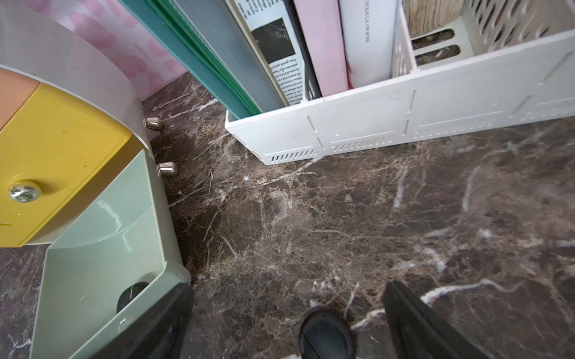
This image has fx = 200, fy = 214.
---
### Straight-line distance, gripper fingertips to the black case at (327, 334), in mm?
The gap is 111 mm.

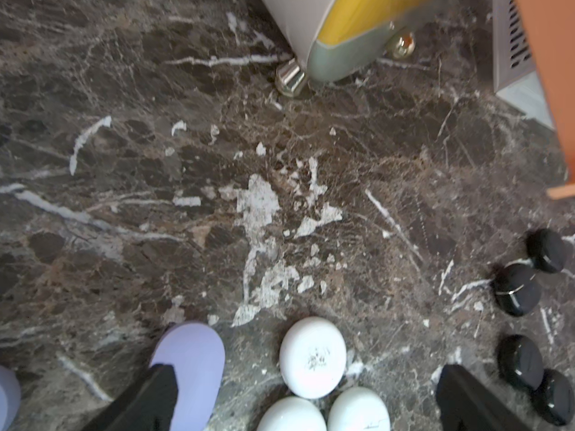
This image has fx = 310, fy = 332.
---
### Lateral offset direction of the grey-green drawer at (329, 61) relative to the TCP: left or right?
Right, as far as I can tell.

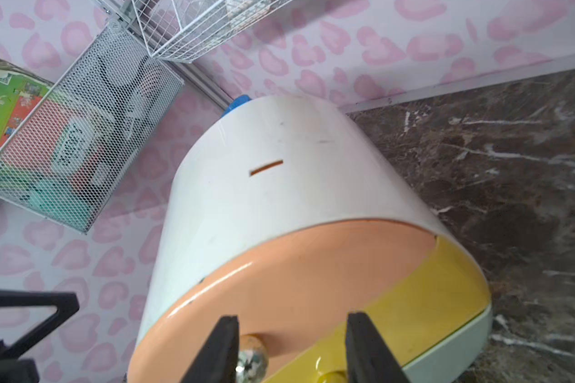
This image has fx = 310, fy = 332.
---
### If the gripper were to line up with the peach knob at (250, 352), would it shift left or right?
Should be left.

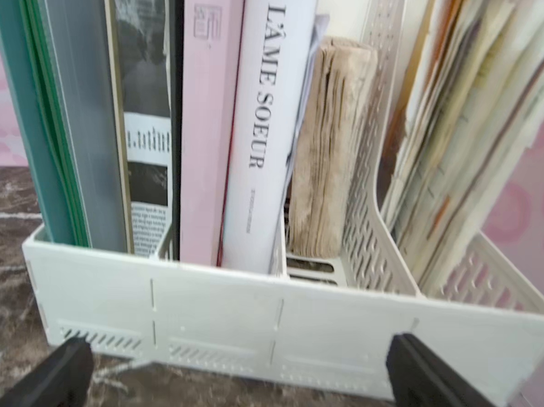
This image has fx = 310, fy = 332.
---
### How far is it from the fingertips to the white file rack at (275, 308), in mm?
Estimated at 99 mm.

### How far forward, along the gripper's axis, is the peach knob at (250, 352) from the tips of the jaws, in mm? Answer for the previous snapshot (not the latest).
36 mm ahead.

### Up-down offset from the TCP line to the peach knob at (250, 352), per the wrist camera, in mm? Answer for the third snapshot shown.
Nudge it 66 mm down.

